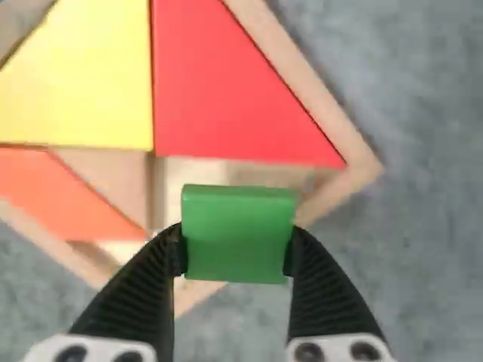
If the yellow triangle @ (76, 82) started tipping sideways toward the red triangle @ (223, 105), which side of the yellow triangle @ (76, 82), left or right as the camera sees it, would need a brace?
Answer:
right
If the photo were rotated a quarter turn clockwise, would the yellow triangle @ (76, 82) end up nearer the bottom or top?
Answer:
top
